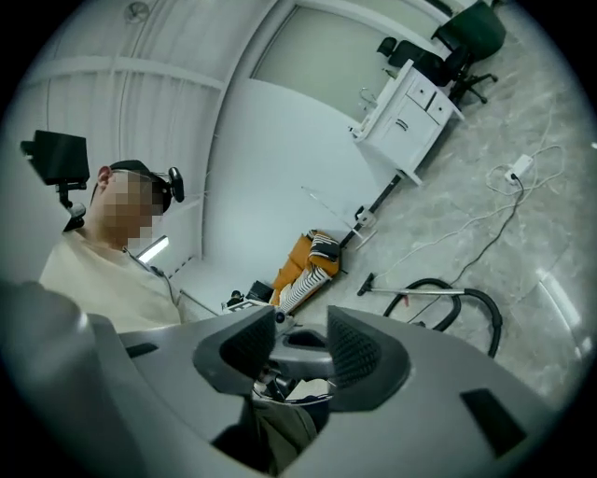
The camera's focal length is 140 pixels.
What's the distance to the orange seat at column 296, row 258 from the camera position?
89.9 inches
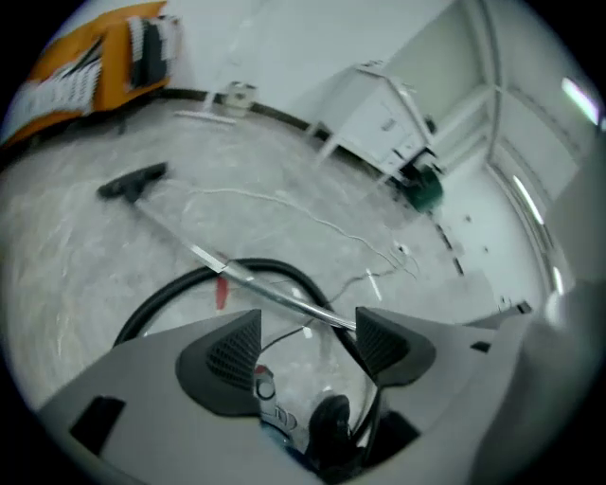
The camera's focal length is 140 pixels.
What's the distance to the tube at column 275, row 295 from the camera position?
12.9 inches
